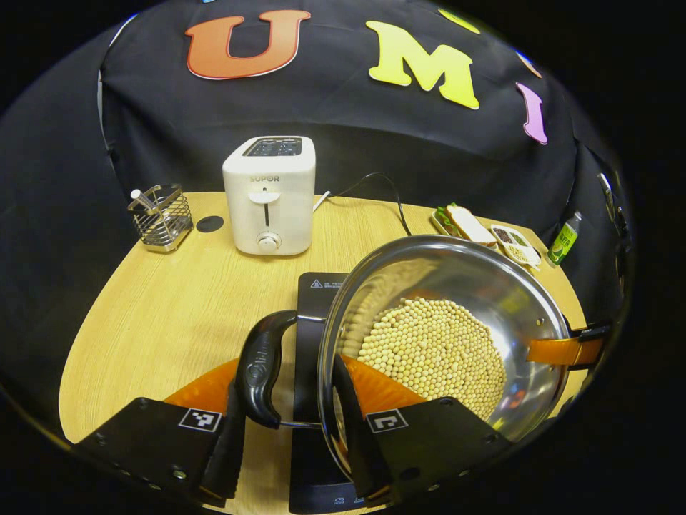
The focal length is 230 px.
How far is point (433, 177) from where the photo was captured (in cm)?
57.5

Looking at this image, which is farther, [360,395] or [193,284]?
[193,284]

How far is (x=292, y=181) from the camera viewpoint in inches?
9.49

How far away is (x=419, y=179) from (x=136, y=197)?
0.623m

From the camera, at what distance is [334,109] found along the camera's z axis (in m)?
0.415

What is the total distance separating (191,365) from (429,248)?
269 millimetres

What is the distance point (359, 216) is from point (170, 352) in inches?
16.28

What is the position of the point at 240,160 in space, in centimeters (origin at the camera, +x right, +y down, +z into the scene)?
(-11.6, -13.2, 22.8)

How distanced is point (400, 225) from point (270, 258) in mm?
275

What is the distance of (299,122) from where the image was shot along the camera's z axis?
42.4 centimetres

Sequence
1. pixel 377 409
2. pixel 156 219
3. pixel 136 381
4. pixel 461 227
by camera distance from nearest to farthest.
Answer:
pixel 377 409 < pixel 136 381 < pixel 156 219 < pixel 461 227

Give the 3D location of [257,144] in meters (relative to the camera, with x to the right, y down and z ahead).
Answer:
(-0.124, -0.202, 0.297)

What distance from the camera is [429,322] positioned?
0.206 metres

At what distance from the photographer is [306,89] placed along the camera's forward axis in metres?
0.367

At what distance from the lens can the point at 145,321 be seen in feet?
0.616

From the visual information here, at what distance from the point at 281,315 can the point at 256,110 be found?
1.633 ft

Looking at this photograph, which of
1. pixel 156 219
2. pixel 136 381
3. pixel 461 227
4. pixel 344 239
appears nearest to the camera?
pixel 136 381

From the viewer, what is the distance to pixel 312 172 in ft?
0.836

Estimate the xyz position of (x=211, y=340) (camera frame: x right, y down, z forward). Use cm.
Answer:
(-13.9, 10.3, 20.3)

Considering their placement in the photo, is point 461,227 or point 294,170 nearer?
point 294,170

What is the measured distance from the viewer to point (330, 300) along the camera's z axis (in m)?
0.226

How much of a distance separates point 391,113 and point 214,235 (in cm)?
49.9

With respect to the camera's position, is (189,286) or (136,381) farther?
(189,286)
